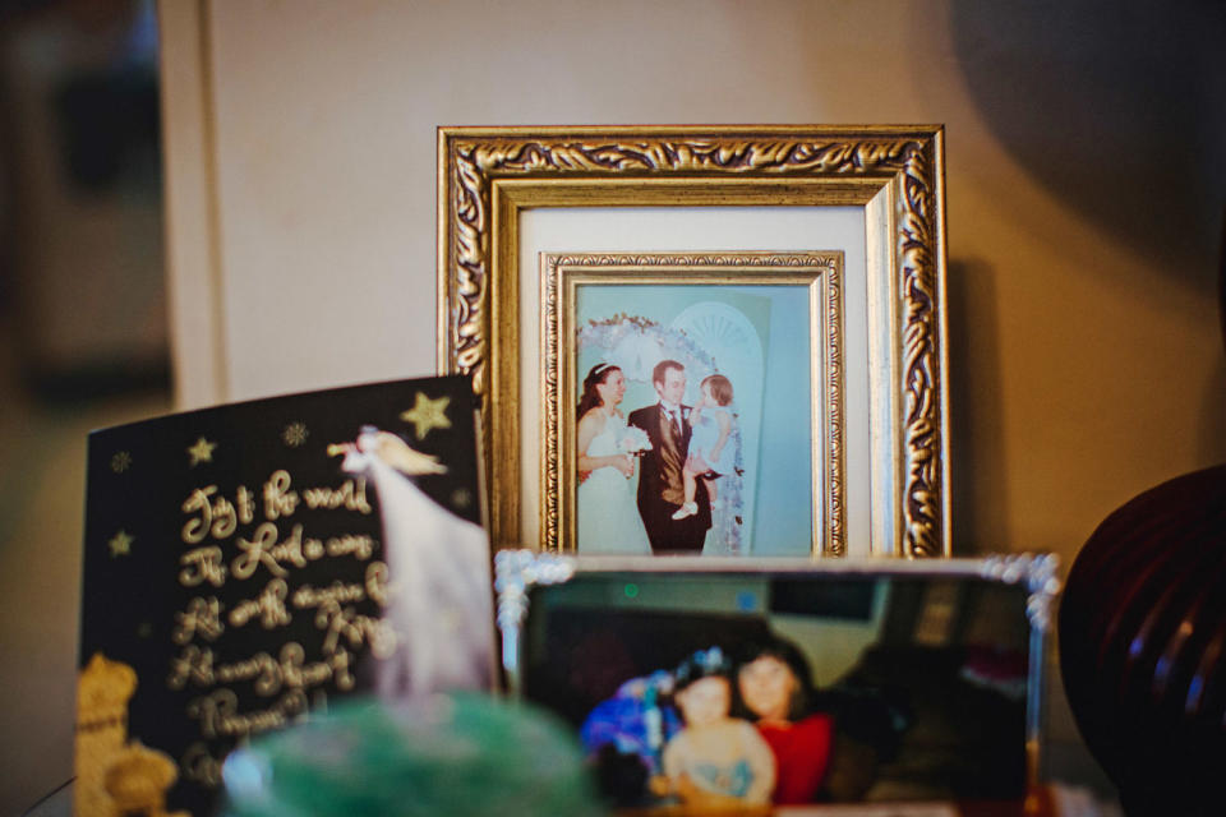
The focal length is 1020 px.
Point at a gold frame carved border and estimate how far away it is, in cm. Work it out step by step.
Position in the image: (706, 179)
Edge pixels: (438, 209), (944, 317)
Apparent span = √((944 − 438)² + (317 − 209)²) = 517 px
Physical span ≈ 24.5 cm
Depth = focal length × physical span / apparent span = 1020 × 24.5 / 517 = 48.3 cm
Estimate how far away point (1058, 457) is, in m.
0.537
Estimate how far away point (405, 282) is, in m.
0.539
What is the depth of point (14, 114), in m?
0.527
